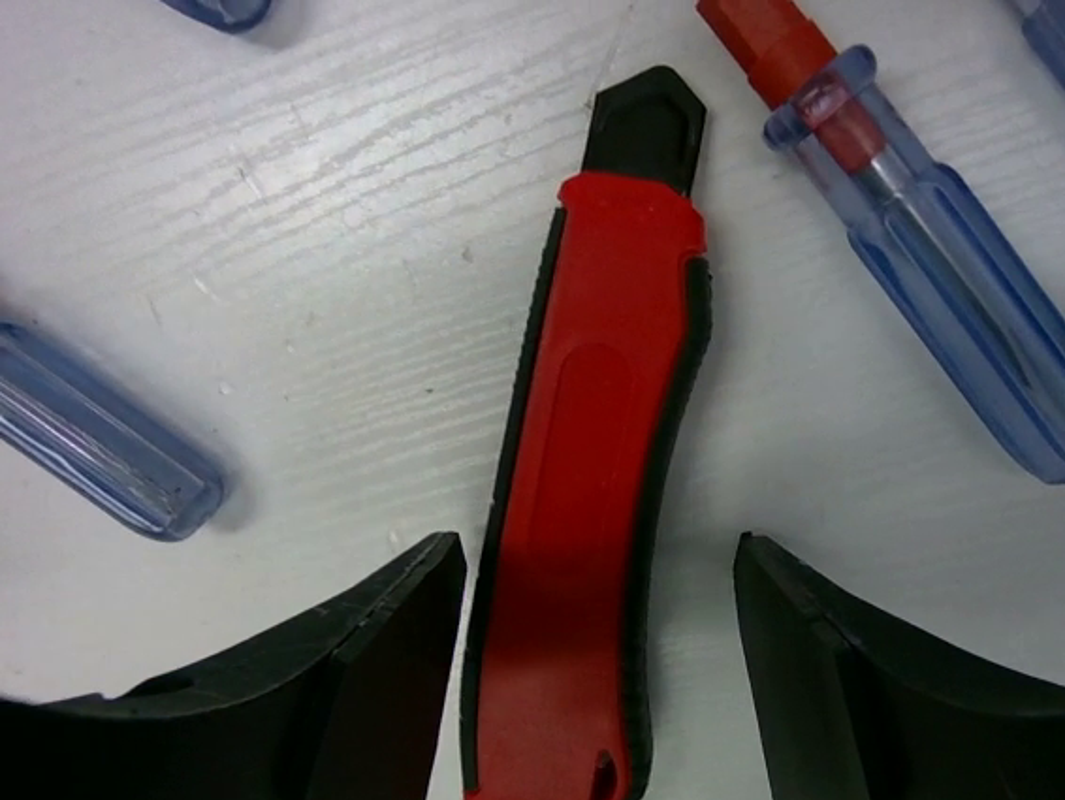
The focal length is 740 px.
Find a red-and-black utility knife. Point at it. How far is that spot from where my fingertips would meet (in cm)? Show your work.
Where the fingertips would meet: pixel (595, 552), depth ≈ 14.9 cm
Red-and-black utility knife: pixel (584, 509), depth ≈ 13.3 cm
Forward = object depth − fingertip depth = 13.3 − 14.9 = -1.6 cm
Right of the fingertips ≈ -0.2 cm
Down from the fingertips ≈ -1.0 cm
Distance = √(forward² + right² + down²) = √((-1.6)² + (-0.2)² + (-1.0)²) = 1.9 cm
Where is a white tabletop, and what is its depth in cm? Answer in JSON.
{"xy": [377, 226], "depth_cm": 14.7}
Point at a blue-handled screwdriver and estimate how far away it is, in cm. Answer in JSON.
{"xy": [979, 320], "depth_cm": 12.1}
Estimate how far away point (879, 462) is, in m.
0.143
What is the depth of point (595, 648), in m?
0.138
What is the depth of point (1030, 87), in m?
0.124
